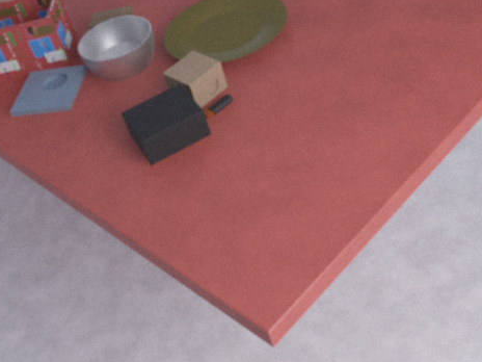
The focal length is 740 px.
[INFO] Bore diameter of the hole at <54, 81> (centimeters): 5cm
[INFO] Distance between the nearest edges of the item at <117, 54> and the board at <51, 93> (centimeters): 1cm
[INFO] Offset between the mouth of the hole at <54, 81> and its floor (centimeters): 1cm
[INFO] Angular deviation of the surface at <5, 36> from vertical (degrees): 0 deg
